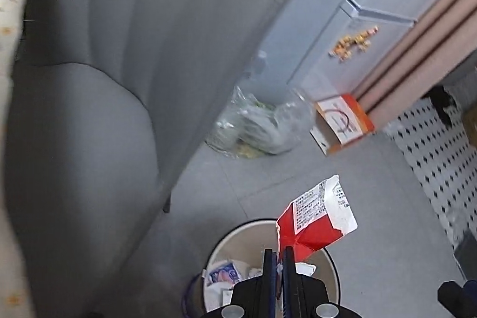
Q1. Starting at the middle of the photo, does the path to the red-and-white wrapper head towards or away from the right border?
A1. towards

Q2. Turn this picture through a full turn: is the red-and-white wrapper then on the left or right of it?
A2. right

